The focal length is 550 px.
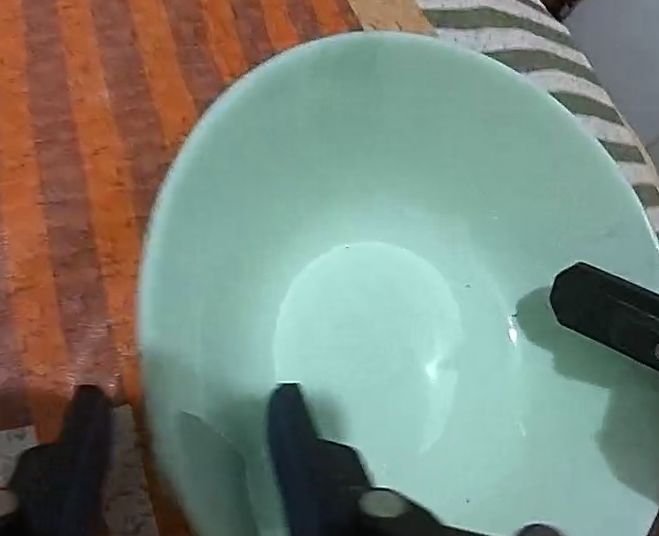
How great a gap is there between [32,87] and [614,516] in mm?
205

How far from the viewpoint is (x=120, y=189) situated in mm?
134

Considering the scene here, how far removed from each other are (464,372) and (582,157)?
7.6cm

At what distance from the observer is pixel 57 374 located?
112mm

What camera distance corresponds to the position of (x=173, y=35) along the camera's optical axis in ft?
0.513

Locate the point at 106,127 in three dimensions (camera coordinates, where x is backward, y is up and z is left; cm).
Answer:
(-13.8, 4.0, 6.0)

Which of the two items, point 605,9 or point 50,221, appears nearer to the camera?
point 50,221

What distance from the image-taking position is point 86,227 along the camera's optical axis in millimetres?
127

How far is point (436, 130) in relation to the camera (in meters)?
0.155

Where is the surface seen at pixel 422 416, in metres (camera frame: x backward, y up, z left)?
(-0.150, -0.041, -0.028)

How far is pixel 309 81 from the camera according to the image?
13.0 centimetres

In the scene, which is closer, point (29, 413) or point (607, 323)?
point (29, 413)

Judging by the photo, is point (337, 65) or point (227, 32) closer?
point (337, 65)

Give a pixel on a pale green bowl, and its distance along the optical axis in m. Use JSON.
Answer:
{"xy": [404, 260], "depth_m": 0.162}

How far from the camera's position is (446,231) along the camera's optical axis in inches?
6.57

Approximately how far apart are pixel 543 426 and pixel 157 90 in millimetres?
154

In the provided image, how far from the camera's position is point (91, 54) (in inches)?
5.65

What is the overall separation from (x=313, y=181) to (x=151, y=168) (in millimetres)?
44
